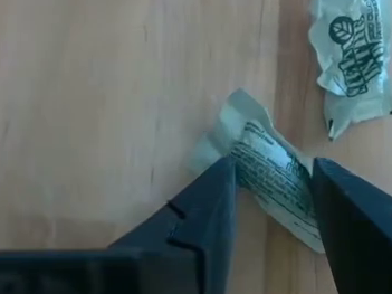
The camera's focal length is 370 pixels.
Q1. What is the current distance between the fingertips and the crumpled sachet at 267,168?
A1. 6 millimetres in a straight line.

